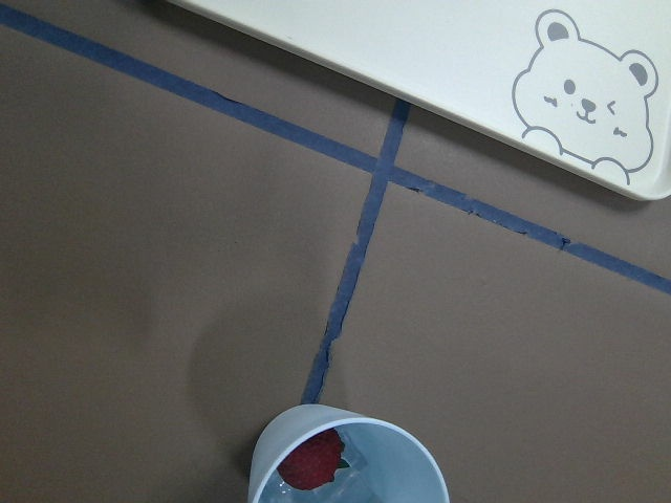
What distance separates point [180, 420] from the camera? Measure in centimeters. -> 24.1 centimeters.
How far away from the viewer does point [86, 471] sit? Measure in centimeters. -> 22.8 centimeters.
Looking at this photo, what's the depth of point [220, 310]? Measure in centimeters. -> 25.1 centimeters.
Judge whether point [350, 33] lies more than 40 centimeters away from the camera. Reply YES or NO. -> NO.
